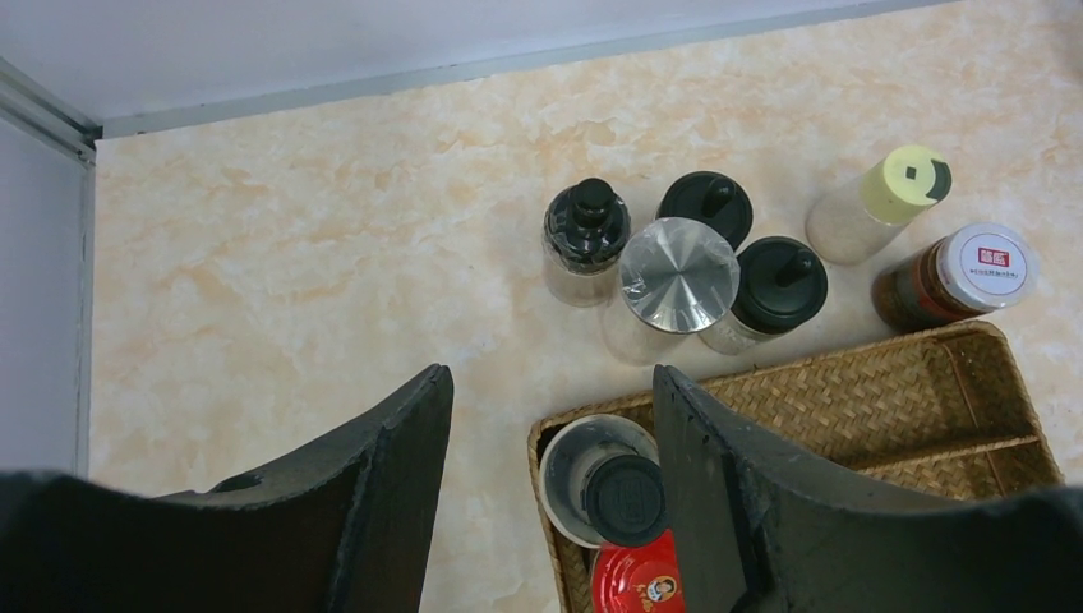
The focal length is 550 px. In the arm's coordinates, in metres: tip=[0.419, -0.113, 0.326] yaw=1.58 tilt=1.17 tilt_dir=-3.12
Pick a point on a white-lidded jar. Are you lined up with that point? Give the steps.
White-lidded jar: pixel (976, 264)
Spot straight below the gripper: (554, 441)
Gap right in the image ≈ 0.290 m
Gap up in the image ≈ 0.115 m
Image right, in the arm's axes = (cos(yaw), sin(yaw)) = (cos(1.58), sin(1.58)) = (-0.009, 1.000)
Image up, in the arm's axes = (-sin(yaw), cos(yaw)) = (-1.000, -0.009)
Move = gap right · image right + gap up · image up = 0.290 · (-0.009, 1.000) + 0.115 · (-1.000, -0.009) = (-0.118, 0.289) m
Target = tip + move = (0.419, -0.113) + (-0.118, 0.289) = (0.301, 0.176) m
Distance to move = √((-0.118)² + 0.289²) = 0.312 m
Lined up (within 0.02 m)? 0.312 ≥ 0.02, so no
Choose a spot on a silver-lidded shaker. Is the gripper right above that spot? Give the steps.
Silver-lidded shaker: pixel (677, 273)
Spot straight below the gripper: (554, 441)
Gap right in the image ≈ 0.070 m
Gap up in the image ≈ 0.085 m
Image right, in the arm's axes = (cos(yaw), sin(yaw)) = (cos(1.58), sin(1.58)) = (-0.009, 1.000)
Image up, in the arm's axes = (-sin(yaw), cos(yaw)) = (-1.000, -0.009)
Move = gap right · image right + gap up · image up = 0.070 · (-0.009, 1.000) + 0.085 · (-1.000, -0.009) = (-0.086, 0.069) m
Target = tip + move = (0.419, -0.113) + (-0.086, 0.069) = (0.333, -0.044) m
Distance to move = √((-0.086)² + 0.069²) = 0.110 m
Lined up (within 0.02 m)? 0.110 ≥ 0.02, so no
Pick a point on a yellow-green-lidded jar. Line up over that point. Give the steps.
Yellow-green-lidded jar: pixel (894, 192)
Spot straight below the gripper: (554, 441)
Gap right in the image ≈ 0.235 m
Gap up in the image ≈ 0.163 m
Image right, in the arm's axes = (cos(yaw), sin(yaw)) = (cos(1.58), sin(1.58)) = (-0.009, 1.000)
Image up, in the arm's axes = (-sin(yaw), cos(yaw)) = (-1.000, -0.009)
Move = gap right · image right + gap up · image up = 0.235 · (-0.009, 1.000) + 0.163 · (-1.000, -0.009) = (-0.165, 0.234) m
Target = tip + move = (0.419, -0.113) + (-0.165, 0.234) = (0.254, 0.121) m
Distance to move = √((-0.165)² + 0.234²) = 0.286 m
Lined up already (within 0.02 m)? 0.286 ≥ 0.02, so no
